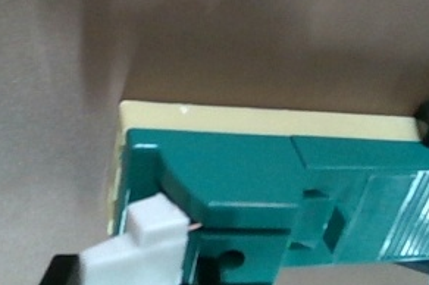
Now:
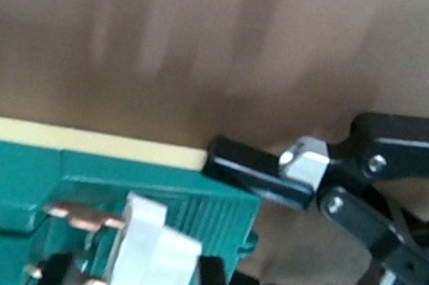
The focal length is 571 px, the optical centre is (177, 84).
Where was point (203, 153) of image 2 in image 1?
[412, 121]
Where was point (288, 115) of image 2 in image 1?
out of view
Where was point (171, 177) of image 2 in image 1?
[396, 152]
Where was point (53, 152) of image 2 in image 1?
[284, 139]
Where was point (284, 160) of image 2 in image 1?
out of view
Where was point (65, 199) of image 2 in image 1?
[310, 188]
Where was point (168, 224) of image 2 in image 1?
[398, 199]
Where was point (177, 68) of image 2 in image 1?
[390, 39]
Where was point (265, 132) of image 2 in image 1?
out of view
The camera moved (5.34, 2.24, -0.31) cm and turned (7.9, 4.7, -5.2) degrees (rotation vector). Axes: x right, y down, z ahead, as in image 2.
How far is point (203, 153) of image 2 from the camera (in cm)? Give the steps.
In image 1: (412, 121)
Lens distortion: small
Without the rotation = (412, 121) rotated by (-7.9, -4.7, 5.2) degrees = (355, 218)
Parallax in x = 355 - 203 = 152 px
Pixels from centre = 355 - 177 = 178 px
Depth = (focal length * move right - pixels from centre * move ahead) / parallax = (571 * 5.34 - 178 * (-0.31)) / 152 = (3049.14 - (-55.18)) / 152 = 3104.32 / 152 = 20.4 cm
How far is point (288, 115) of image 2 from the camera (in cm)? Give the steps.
In image 1: out of view, so can't triangulate
Depth by eye ~ 20.7 cm
